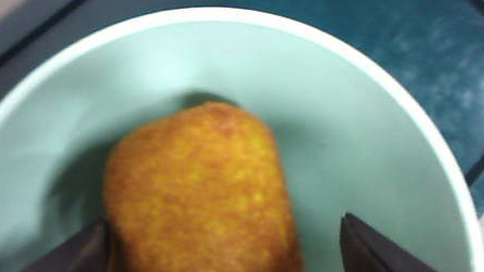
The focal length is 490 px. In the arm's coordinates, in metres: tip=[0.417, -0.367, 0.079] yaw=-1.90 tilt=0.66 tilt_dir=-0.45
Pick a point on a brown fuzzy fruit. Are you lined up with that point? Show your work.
Brown fuzzy fruit: at (203, 231)
Spot straight below the gripper: (231, 230)
Error right in the image ≈ -0.007 m
Error up in the image ≈ -0.001 m
Image right, in the arm's axes = (cos(yaw), sin(yaw)) = (cos(-1.90), sin(-1.90)) = (-0.323, -0.946)
Image up, in the arm's axes = (-sin(yaw), cos(yaw)) = (0.946, -0.323)
Move = error right × image right + error up × image up = -0.007 × (-0.323, -0.946) + (-0.001) × (0.946, -0.323) = (0.001, 0.007) m
Goal = tip + move = (0.417, -0.367) + (0.001, 0.007) = (0.418, -0.360) m
Distance to move = √(0.001² + 0.007²) = 0.007 m
Lined up (within 0.02 m)? 0.007 < 0.02, so yes
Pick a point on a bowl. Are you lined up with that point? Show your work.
Bowl: at (230, 16)
Spot straight below the gripper: (231, 230)
Error right in the image ≈ -0.002 m
Error up in the image ≈ 0.051 m
Image right, in the arm's axes = (cos(yaw), sin(yaw)) = (cos(-1.90), sin(-1.90)) = (-0.323, -0.946)
Image up, in the arm's axes = (-sin(yaw), cos(yaw)) = (0.946, -0.323)
Move = error right × image right + error up × image up = -0.002 × (-0.323, -0.946) + 0.051 × (0.946, -0.323) = (0.049, -0.015) m
Goal = tip + move = (0.417, -0.367) + (0.049, -0.015) = (0.466, -0.382) m
Distance to move = √(0.049² + (-0.015)²) = 0.051 m
Lined up (within 0.02 m)? 0.051 ≥ 0.02, so no
